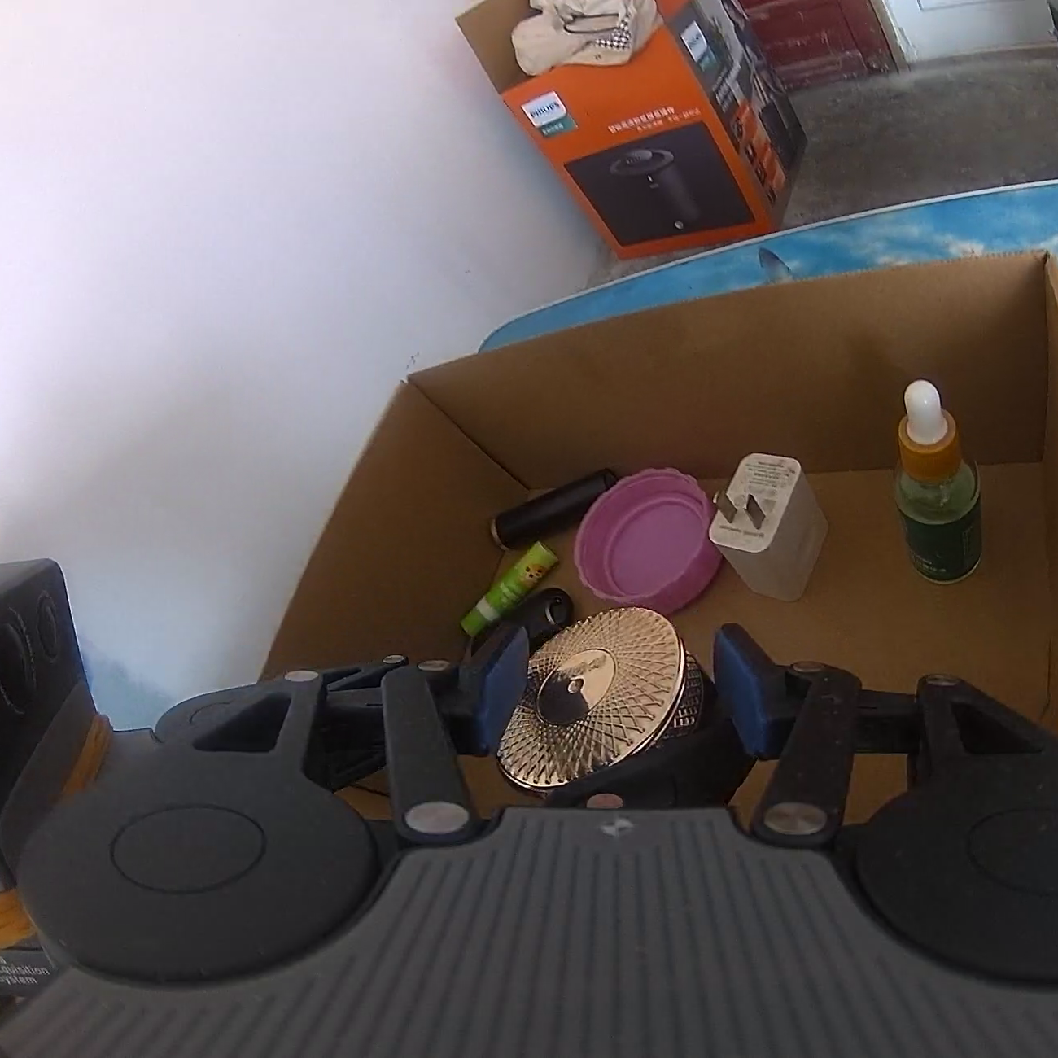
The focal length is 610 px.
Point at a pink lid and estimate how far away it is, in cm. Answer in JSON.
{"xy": [646, 548], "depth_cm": 30.7}
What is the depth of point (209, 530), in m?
0.756
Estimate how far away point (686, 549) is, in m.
0.292
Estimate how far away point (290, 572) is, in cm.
86.6
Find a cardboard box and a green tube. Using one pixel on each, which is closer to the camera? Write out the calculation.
Cardboard box: pixel (678, 148), depth ≈ 109.1 cm
Green tube: pixel (524, 574), depth ≈ 33.3 cm
Depths: 33.3 < 109.1
Closer to the camera: green tube
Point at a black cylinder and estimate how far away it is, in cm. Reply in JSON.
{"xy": [560, 509], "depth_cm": 33.9}
